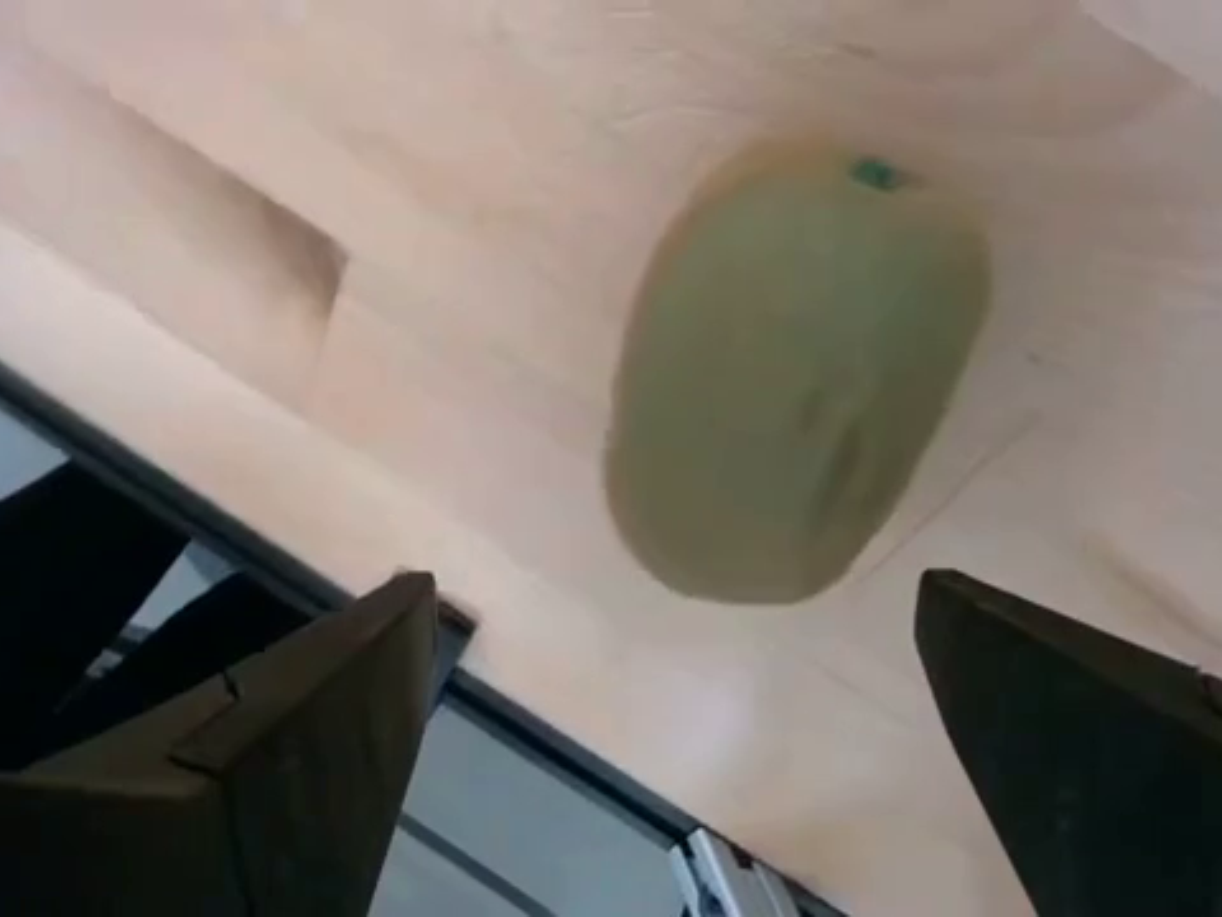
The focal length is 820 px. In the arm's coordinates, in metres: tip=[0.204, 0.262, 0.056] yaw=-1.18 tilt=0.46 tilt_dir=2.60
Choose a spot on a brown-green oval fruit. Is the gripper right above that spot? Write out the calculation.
Brown-green oval fruit: pixel (813, 291)
Spot straight below the gripper: (763, 400)
Gap right in the image ≈ 0.005 m
Gap up in the image ≈ 0.023 m
Image right, in the arm's axes = (cos(yaw), sin(yaw)) = (cos(-1.18), sin(-1.18)) = (0.381, -0.925)
Image up, in the arm's axes = (-sin(yaw), cos(yaw)) = (0.925, 0.381)
Move = gap right * image right + gap up * image up = 0.005 * (0.381, -0.925) + 0.023 * (0.925, 0.381) = (0.023, 0.004) m
Goal = tip + move = (0.204, 0.262) + (0.023, 0.004) = (0.227, 0.266) m
Distance to move = sqrt(0.023^2 + 0.004^2) = 0.023 m
Lined up (within 0.02 m)? 0.023 >= 0.02, so no
